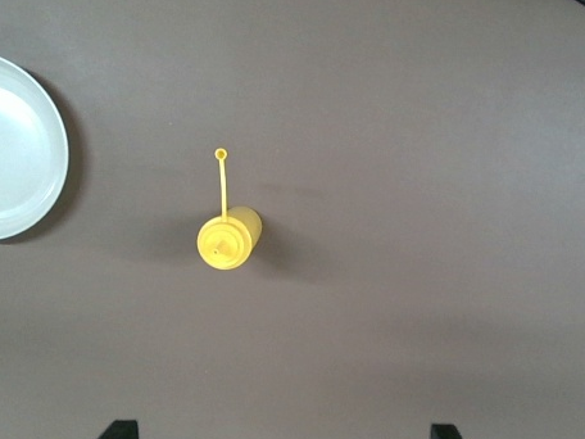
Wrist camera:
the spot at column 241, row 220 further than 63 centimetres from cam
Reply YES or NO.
NO

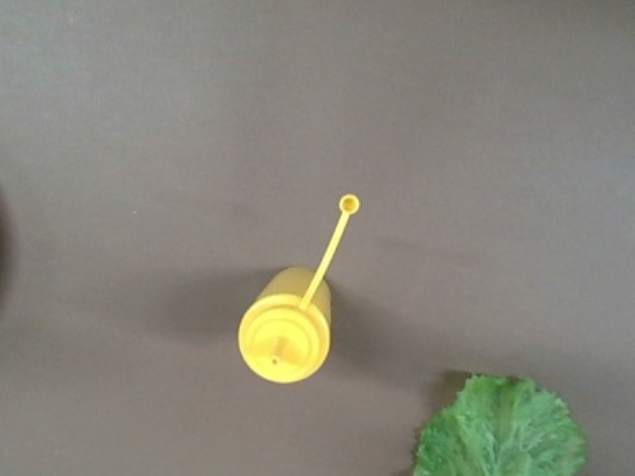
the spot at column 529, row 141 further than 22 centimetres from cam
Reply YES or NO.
YES

